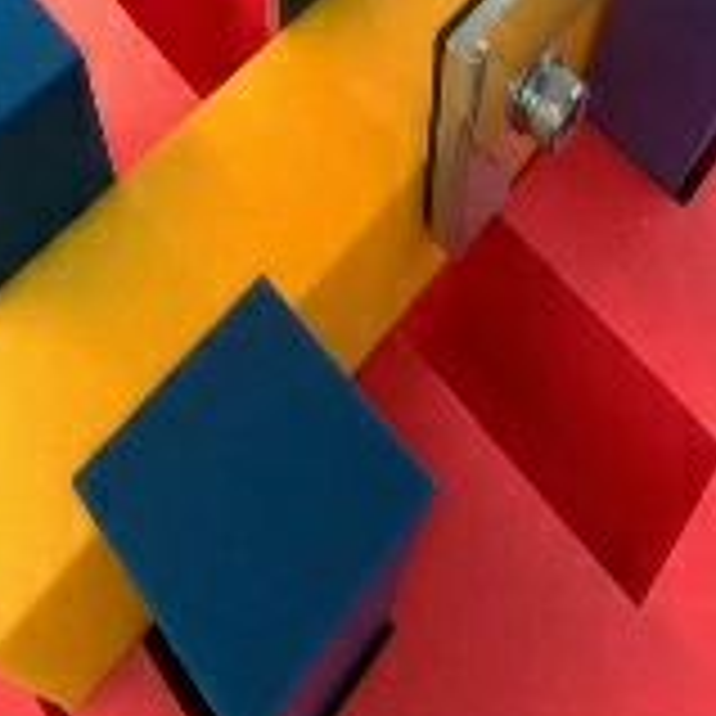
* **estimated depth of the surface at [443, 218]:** 127 millimeters
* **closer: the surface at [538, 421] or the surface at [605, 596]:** the surface at [605, 596]
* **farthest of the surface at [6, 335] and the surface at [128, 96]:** the surface at [128, 96]
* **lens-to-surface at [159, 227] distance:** 116 millimeters
